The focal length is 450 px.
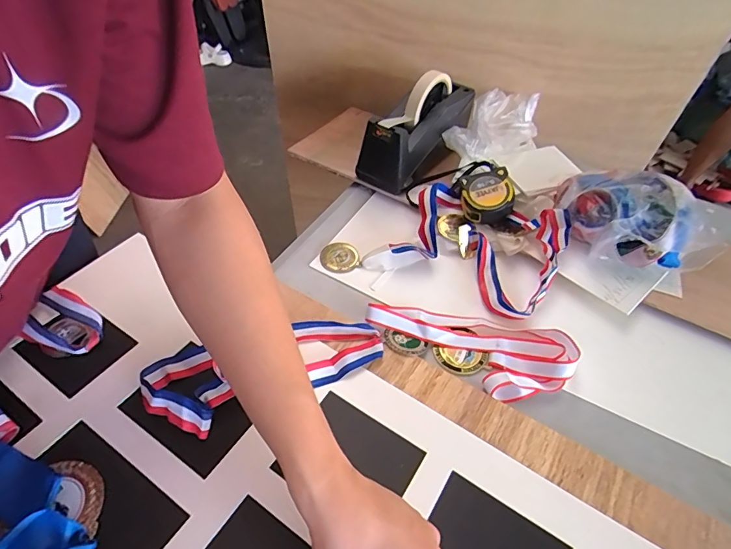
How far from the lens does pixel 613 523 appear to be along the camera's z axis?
0.372 meters

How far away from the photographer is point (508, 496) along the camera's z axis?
15.02 inches

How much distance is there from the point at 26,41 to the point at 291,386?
9.45 inches

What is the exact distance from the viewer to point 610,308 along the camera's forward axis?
0.528m

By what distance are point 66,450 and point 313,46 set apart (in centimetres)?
68.5

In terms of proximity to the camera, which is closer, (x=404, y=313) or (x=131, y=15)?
(x=131, y=15)

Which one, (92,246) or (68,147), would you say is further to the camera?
(92,246)

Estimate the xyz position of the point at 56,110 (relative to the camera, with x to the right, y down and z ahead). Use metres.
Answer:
(-0.172, -0.091, 0.251)

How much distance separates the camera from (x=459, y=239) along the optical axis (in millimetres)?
580

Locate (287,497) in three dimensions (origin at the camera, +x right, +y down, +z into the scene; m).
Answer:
(-0.065, 0.184, 0.369)

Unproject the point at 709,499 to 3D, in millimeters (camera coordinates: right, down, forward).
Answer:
(311, 204, 405)

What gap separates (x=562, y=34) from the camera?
0.712 meters

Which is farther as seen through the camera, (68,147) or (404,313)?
(404,313)

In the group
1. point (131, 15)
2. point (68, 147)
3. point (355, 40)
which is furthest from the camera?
point (355, 40)

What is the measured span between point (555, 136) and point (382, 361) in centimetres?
61.8

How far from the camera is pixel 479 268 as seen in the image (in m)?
0.571

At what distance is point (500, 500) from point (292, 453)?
20.0cm

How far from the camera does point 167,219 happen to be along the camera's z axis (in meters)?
0.329

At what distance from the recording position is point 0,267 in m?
0.288

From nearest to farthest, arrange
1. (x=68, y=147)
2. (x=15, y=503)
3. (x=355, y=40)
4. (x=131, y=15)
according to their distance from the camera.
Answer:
1. (x=131, y=15)
2. (x=68, y=147)
3. (x=15, y=503)
4. (x=355, y=40)

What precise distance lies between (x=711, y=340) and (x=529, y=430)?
0.275 meters

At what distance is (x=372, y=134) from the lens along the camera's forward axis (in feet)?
1.967

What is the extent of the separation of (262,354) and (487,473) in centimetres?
22.8
